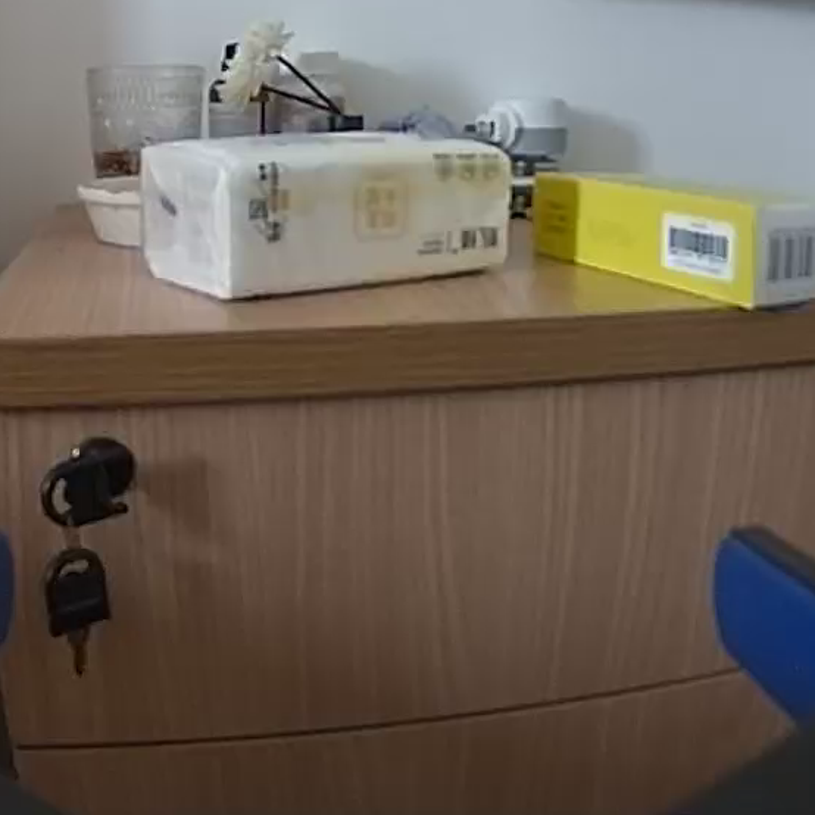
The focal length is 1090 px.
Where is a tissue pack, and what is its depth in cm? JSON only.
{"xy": [328, 233], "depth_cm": 42.2}
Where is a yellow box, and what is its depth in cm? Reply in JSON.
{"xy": [681, 237], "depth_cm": 42.9}
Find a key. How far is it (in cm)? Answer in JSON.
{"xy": [74, 598], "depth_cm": 35.0}
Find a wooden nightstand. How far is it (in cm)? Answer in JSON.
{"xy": [446, 480], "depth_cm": 39.8}
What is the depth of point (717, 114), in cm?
87.4
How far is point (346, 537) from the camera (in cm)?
39.4
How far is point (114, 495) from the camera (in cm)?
36.8
